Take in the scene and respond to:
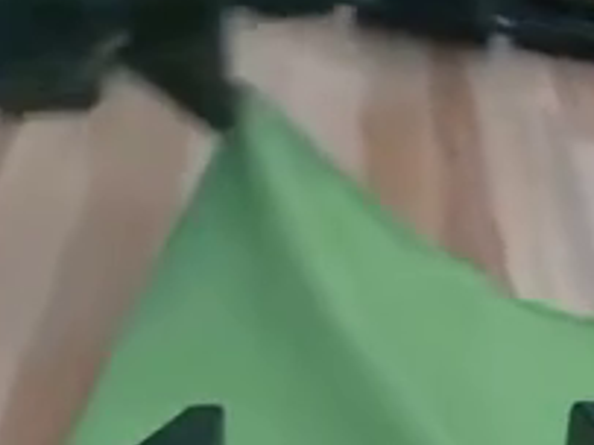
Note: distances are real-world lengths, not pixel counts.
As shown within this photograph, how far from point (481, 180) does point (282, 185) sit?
0.13 m

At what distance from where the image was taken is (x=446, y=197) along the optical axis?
509 mm

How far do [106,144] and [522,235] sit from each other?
221mm

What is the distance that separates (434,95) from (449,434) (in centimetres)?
26.4

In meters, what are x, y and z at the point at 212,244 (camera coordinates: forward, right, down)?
(0.438, -0.039, 0.011)

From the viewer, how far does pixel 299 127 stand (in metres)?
0.54

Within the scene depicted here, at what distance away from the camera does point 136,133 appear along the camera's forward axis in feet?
1.65

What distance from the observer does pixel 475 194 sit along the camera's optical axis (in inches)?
20.35

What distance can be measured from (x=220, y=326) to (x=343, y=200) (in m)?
0.11

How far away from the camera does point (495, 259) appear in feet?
1.57

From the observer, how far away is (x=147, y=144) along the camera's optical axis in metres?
0.50

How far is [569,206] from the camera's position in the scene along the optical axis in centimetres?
52.3

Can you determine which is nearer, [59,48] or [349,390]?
[59,48]

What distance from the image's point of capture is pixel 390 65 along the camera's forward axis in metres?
0.61

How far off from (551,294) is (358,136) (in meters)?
0.14

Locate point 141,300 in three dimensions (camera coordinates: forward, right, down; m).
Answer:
(0.411, -0.067, 0.034)

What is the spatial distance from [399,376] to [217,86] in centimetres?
14.3

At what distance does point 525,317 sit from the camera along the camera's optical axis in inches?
17.60

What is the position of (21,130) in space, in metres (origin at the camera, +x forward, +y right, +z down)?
(0.489, -0.140, -0.047)
